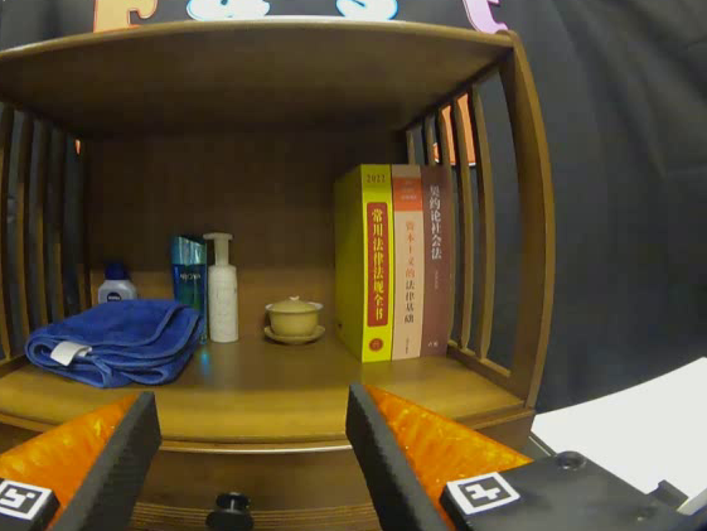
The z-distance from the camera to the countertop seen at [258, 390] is 39.7 cm.
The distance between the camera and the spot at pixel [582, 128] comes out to 98.5 cm.
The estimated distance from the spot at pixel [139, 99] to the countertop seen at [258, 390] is 41.1 cm.
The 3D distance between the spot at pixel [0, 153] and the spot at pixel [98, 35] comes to 20.1 cm.
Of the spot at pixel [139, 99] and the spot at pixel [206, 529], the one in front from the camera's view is the spot at pixel [206, 529].
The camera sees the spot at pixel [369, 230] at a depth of 49.1 cm.
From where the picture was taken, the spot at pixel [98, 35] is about 25.9 cm away.
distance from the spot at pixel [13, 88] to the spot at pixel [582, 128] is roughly 126.3 cm
